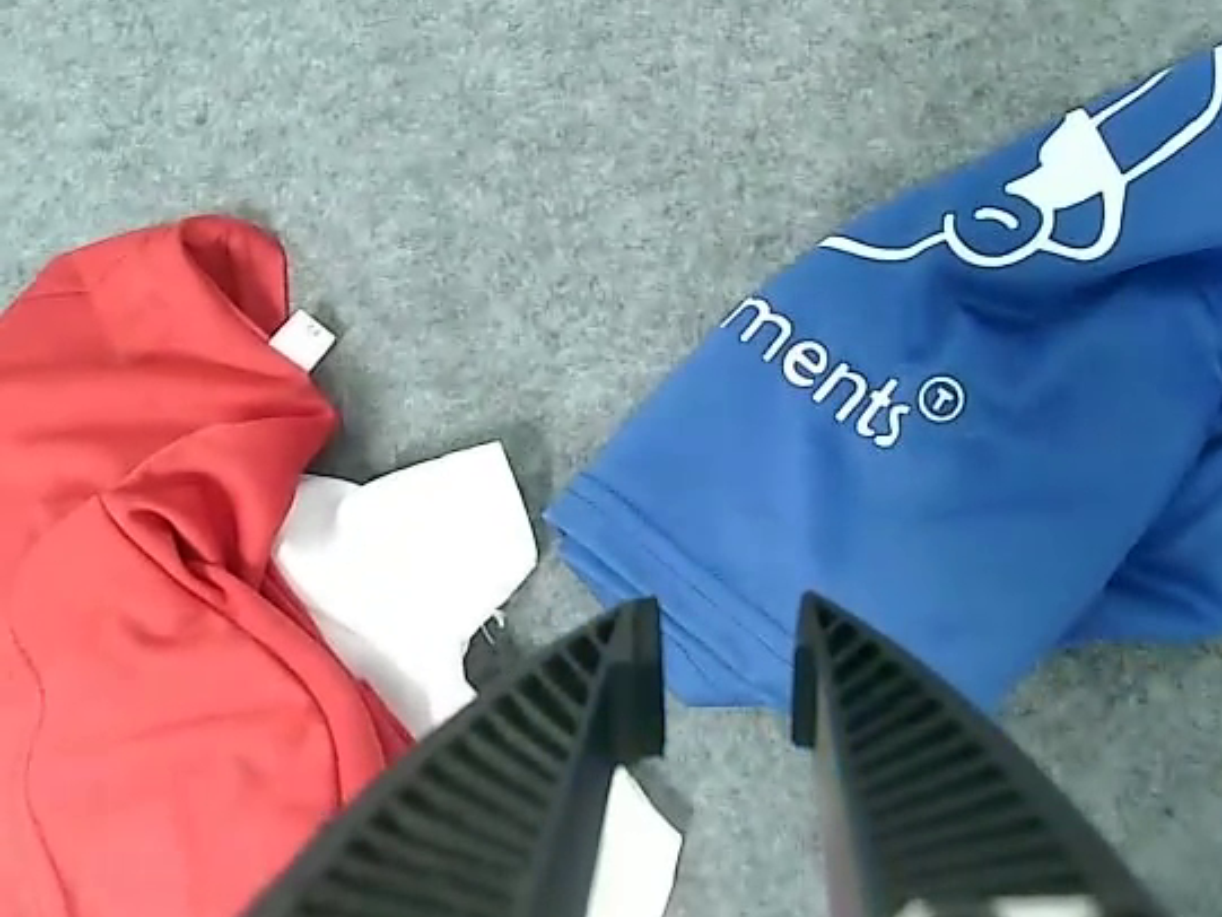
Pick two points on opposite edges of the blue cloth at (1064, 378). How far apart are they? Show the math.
Actual size ~ 13.8 cm
Opposite edges: (966, 168), (1187, 641)
Size in the image = sqrt((1187 - 966)**2 + (641 - 168)**2) = 522 px
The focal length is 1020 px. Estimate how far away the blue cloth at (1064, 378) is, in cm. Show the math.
Distance = focal length * actual size / size in the image = 1020 * 13.8 / 522 = 27.0 cm
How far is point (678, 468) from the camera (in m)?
0.28
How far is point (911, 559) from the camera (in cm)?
26.8
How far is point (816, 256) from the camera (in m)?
0.28
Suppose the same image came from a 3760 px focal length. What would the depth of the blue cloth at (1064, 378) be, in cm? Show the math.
Distance = focal length * actual size / size in the image = 3760 * 13.8 / 522 = 99.4 cm
